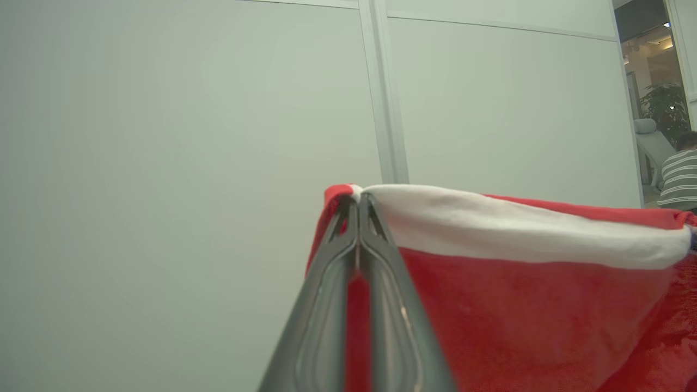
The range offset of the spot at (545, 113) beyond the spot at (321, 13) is 24.5 centimetres.
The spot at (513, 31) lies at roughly 73.3 centimetres from the camera.
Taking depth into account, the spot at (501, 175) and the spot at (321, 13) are 62.9 centimetres apart.
